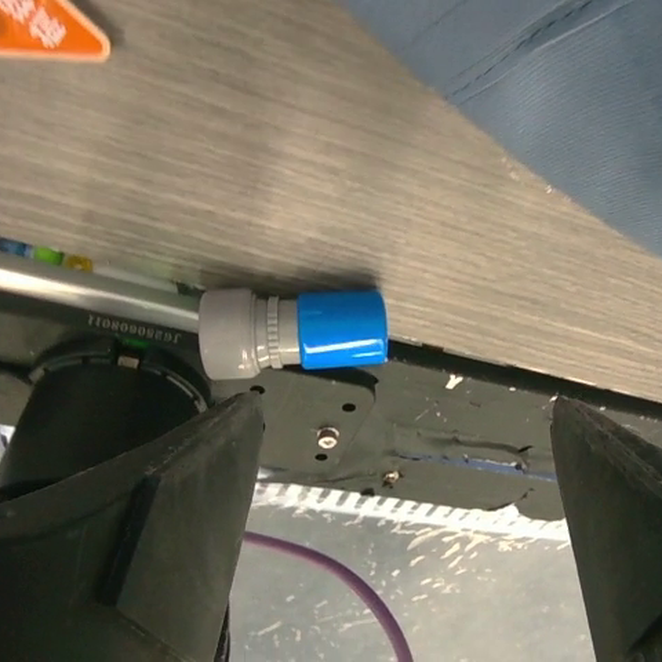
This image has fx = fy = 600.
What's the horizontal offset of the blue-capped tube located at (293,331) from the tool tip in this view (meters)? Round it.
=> 0.04 m left.
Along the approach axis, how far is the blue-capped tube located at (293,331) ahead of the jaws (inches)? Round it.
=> About 2 in.
